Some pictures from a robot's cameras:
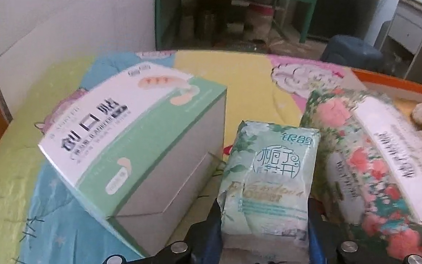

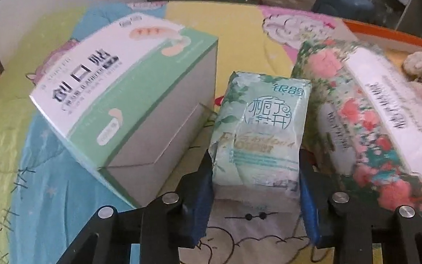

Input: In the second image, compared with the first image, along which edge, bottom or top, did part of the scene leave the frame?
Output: Top.
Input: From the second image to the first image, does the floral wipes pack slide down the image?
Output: Yes.
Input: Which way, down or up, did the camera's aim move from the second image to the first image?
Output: Up.
